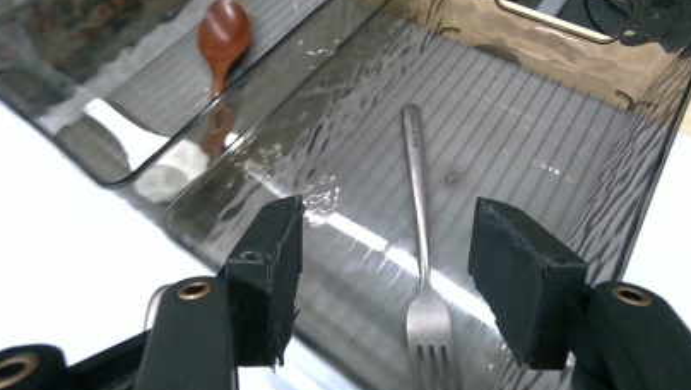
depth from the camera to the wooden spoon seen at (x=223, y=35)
Approx. 286 mm

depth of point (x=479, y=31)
Approx. 283 mm

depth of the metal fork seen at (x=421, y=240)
Approx. 215 mm

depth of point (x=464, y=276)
Approx. 206 mm

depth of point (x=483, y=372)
Approx. 182 mm

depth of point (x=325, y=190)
Approx. 235 mm

